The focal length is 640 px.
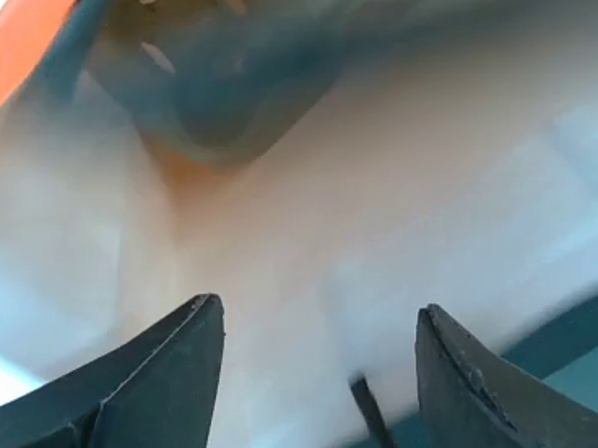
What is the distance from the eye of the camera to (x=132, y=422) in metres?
0.09

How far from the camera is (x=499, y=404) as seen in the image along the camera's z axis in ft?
0.27

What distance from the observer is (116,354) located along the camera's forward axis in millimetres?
107

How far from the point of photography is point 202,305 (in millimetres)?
137

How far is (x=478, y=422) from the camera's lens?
80 millimetres

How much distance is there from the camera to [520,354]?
1.532 feet

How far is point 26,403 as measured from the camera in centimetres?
8.7

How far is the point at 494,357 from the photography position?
0.338 feet

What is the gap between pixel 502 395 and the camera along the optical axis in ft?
0.28
